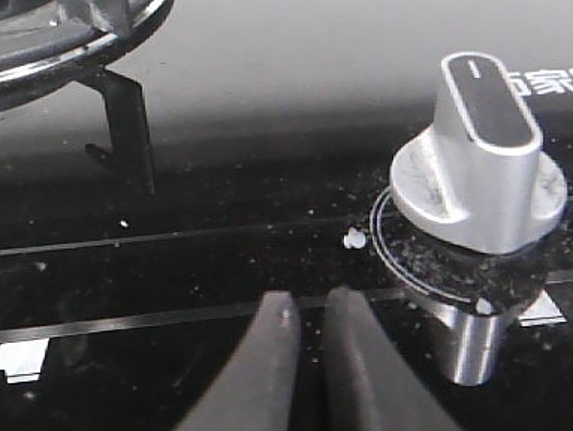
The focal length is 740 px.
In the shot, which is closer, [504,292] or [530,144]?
[530,144]

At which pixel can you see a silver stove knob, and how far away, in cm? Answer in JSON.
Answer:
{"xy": [482, 166], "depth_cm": 15.7}

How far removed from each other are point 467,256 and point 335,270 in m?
0.033

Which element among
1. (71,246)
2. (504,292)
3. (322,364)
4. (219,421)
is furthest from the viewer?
(71,246)

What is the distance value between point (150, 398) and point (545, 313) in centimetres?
9.2

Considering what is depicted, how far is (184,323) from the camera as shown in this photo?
0.179 m

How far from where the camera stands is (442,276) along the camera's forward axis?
18.2 centimetres

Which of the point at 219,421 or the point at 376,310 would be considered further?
the point at 376,310

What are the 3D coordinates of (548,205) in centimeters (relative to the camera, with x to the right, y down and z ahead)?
(6.2, -0.2, 17.5)

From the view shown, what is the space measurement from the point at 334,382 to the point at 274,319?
0.50 inches

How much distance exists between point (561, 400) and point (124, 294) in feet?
0.342

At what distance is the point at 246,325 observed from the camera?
17.5cm

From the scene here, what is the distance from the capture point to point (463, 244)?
171 mm

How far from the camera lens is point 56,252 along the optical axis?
204mm

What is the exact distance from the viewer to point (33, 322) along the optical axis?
184 mm

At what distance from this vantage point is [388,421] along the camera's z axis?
0.081m

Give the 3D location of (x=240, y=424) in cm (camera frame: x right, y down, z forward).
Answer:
(-0.5, 2.1, 8.0)

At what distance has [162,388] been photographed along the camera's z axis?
0.165 m
